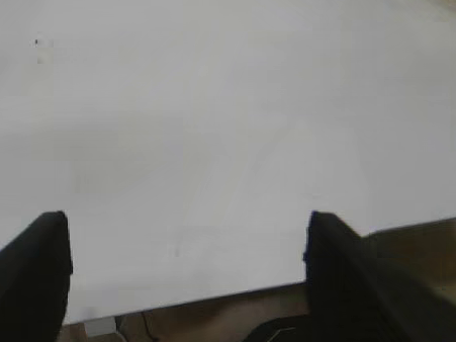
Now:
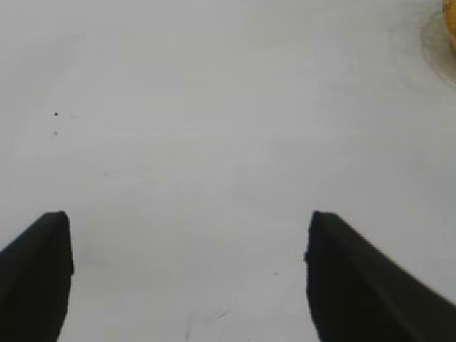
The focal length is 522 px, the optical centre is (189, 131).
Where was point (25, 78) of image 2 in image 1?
[1, 4]
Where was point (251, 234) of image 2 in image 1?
[233, 158]
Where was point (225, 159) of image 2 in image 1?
[208, 85]
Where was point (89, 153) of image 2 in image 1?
[73, 83]
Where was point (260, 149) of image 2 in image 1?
[241, 74]
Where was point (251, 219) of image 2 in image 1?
[233, 143]
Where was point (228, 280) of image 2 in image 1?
[212, 202]
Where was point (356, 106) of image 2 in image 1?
[336, 26]
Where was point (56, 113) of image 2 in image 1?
[36, 42]
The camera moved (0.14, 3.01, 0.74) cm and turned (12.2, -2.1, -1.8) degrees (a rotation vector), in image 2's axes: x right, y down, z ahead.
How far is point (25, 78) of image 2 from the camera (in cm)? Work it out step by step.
Match in image 1: (1, 4)
Lens distortion: small
Without the rotation = (1, 4) rotated by (-12.2, 2.1, 1.8) degrees = (30, 113)
Parallax in y = 113 - 78 = 35 px
Pixels from centre = 113 - 131 = -18 px
Depth = (focal length * move down - pixels from centre * move ahead) / parallax = (522 * 3.01 - (-18) * 0.74) / 35 = (1571.22 - (-13.32)) / 35 = 1584.54 / 35 = 45.3 cm
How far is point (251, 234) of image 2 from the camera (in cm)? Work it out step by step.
Match in image 1: (233, 158)
Lens distortion: small
Without the rotation = (233, 158) rotated by (-12.2, 2.1, 1.8) degrees = (252, 275)
Parallax in y = 275 - 234 = 41 px
Pixels from centre = 275 - 131 = 144 px
Depth = (focal length * move down - pixels from centre * move ahead) / parallax = (522 * 3.01 - 144 * 0.74) / 41 = (1571.22 - 106.56) / 41 = 1464.66 / 41 = 35.7 cm
